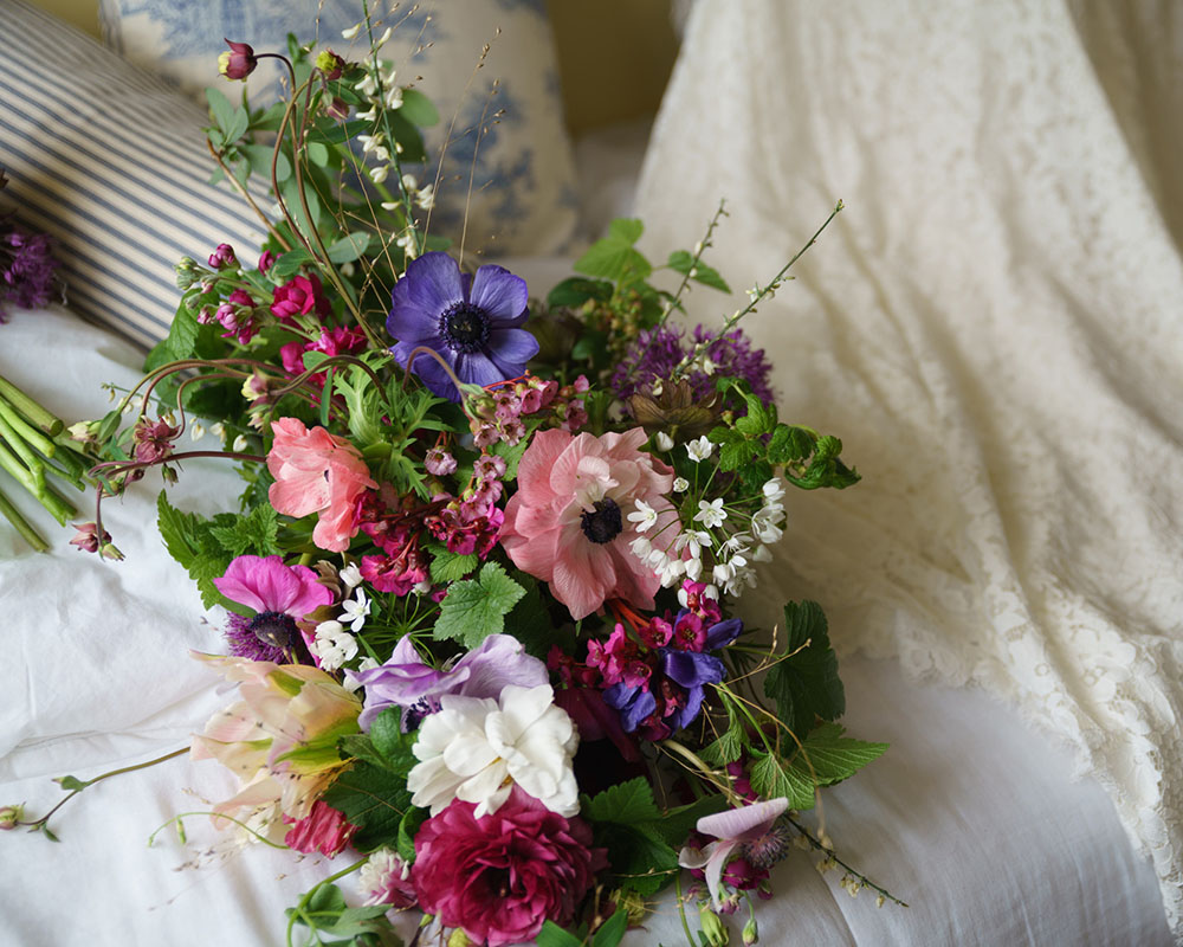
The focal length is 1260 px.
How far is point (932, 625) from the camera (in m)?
0.733
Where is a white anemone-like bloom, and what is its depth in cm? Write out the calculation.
Location: (496, 752)
Opposite edges: (417, 758), (579, 743)
Size in the image = √((579 - 417)² + (758 - 743)²) = 163 px
Physical size ≈ 6.6 cm
Distance = focal length · physical size / size in the image = 1260 · 6.6 / 163 = 51.0 cm
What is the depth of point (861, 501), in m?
0.816
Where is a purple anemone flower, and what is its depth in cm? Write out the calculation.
Location: (453, 680)
Opposite edges: (366, 691), (543, 663)
Size in the image = √((543 - 366)² + (691 - 663)²) = 179 px
Physical size ≈ 7.6 cm
Distance = focal length · physical size / size in the image = 1260 · 7.6 / 179 = 53.5 cm
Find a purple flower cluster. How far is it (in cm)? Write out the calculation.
Location: (677, 348)
Opposite edges: (620, 362), (768, 361)
Size in the image = √((768 - 620)² + (362 - 361)²) = 148 px
Physical size ≈ 8.3 cm
Distance = focal length · physical size / size in the image = 1260 · 8.3 / 148 = 70.7 cm
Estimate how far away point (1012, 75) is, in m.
0.974
